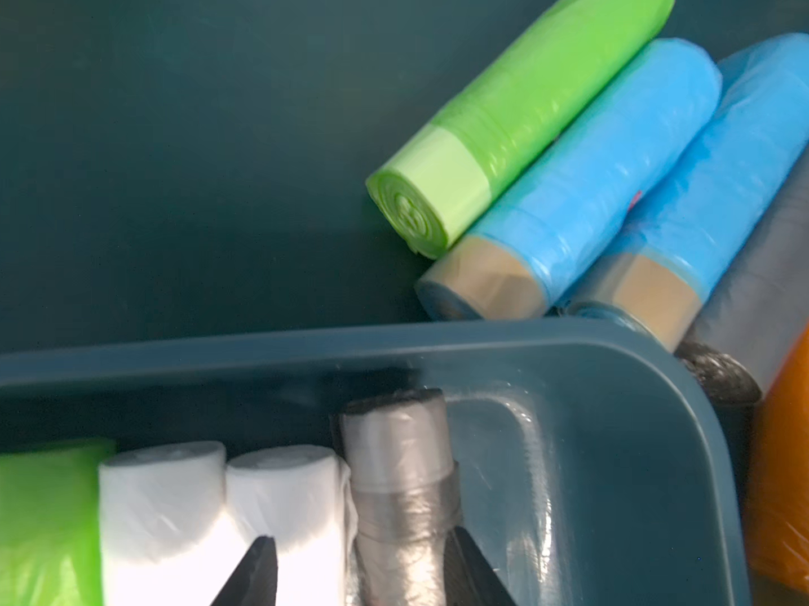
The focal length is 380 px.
<question>A cursor meant for the grey roll located at <397, 442> was placed on the white roll located at <175, 545> by mistake. Which direction, as seen in this photo, corrects it: right or left?</question>
<answer>Right.</answer>
<question>If the arm must approach the white roll located at <175, 545> from the side without crossing over the grey roll located at <397, 442> in the image, should it come from the left or right?</question>
<answer>Left.</answer>
<question>In a NumPy image array indexed as img[row, col] with row 0 at the top, is the row index of the white roll located at <175, 545> smaller than that of the green roll located at <487, 134>?</question>
<answer>No.</answer>
